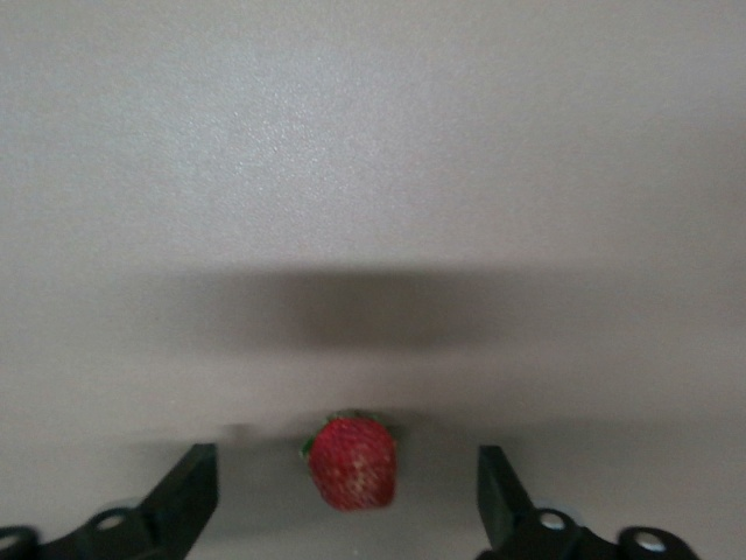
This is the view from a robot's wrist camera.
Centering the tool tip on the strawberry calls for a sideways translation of 2 mm to the right.
